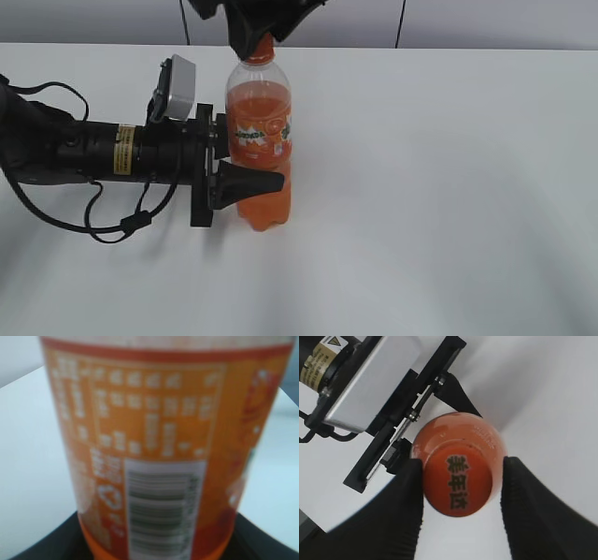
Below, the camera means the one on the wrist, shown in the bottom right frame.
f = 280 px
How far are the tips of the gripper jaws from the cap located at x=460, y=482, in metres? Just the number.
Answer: 0.006
